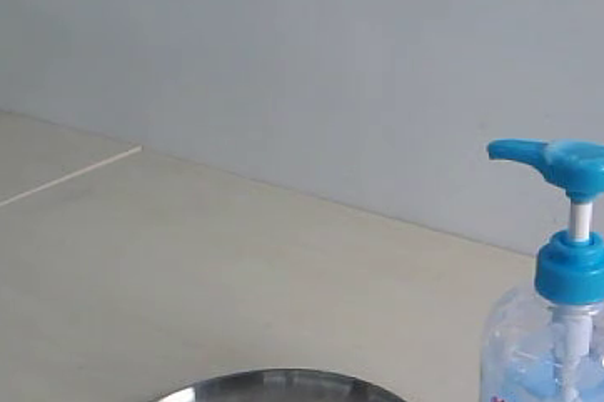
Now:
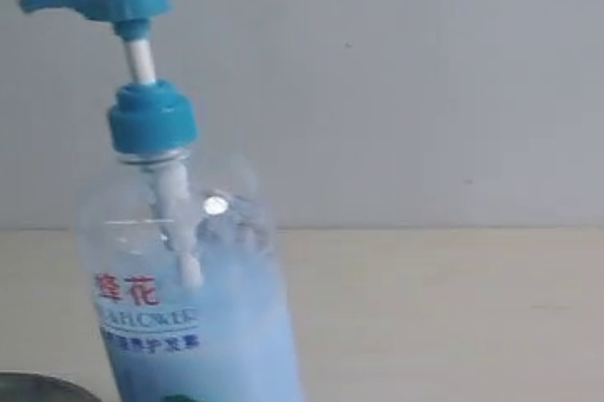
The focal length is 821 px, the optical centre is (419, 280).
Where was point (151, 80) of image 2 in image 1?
[584, 237]
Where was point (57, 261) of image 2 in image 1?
[417, 260]
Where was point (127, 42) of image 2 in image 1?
[575, 204]
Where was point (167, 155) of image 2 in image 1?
[580, 309]
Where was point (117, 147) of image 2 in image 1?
[537, 288]
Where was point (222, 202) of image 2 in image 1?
out of view
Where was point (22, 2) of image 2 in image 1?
[490, 146]
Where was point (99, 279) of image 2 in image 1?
[495, 401]
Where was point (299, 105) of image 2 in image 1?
out of view
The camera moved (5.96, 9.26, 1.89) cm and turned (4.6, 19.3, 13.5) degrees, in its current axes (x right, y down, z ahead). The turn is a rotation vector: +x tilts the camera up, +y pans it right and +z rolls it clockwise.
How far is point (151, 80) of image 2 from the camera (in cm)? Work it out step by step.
Match in image 1: (584, 237)
Lens distortion: small
With the camera's turn undone = (584, 237) rotated by (-4.6, -19.3, -13.5) degrees = (300, 299)
Shift in y = 299 − 80 = 219 px
Pixels from centre = 299 − 280 = 19 px
Depth = (focal length × move down − pixels from centre × move ahead) ÷ shift = (821 × 9.26 − 19 × 1.89) ÷ 219 = (7602.46 − 35.91) ÷ 219 = 7566.55 ÷ 219 = 34.6 cm
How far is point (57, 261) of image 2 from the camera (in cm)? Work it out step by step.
Match in image 1: (417, 260)
Lens distortion: small
With the camera's turn undone = (417, 260) rotated by (-4.6, -19.3, -13.5) degrees = (135, 362)
Shift in y = 362 − 261 = 101 px
Pixels from centre = 362 − 280 = 82 px
Depth = (focal length × move down − pixels from centre × move ahead) ÷ shift = (821 × 9.26 − 82 × 1.89) ÷ 101 = (7602.46 − 154.98) ÷ 101 = 7447.48 ÷ 101 = 73.7 cm
